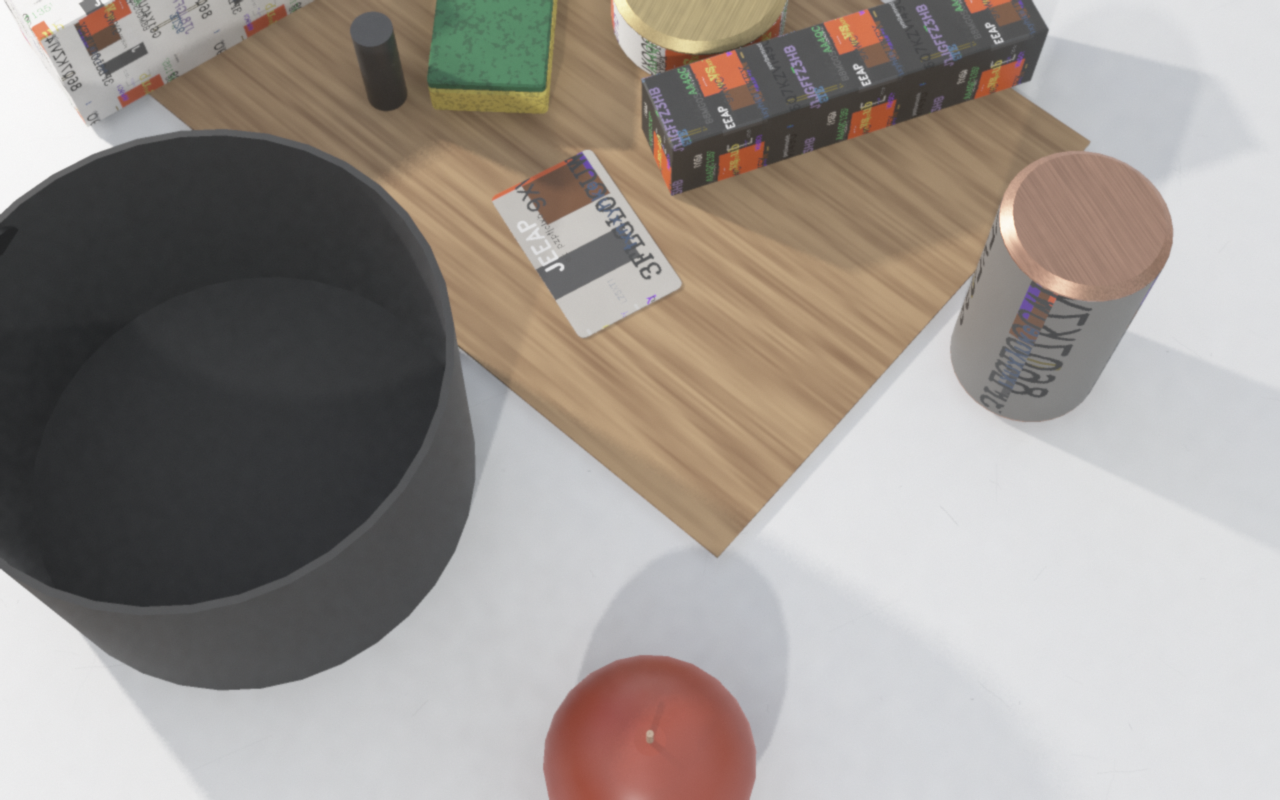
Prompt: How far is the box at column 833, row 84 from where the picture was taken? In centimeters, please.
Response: Roughly 74.5 centimeters

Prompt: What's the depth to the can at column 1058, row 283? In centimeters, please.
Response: Roughly 61.6 centimeters

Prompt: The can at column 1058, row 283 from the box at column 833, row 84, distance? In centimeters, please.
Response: Roughly 17.6 centimeters

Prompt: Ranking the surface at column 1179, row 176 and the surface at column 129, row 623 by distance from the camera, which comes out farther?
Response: The surface at column 1179, row 176

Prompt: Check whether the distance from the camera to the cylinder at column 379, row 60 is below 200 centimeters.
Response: Yes

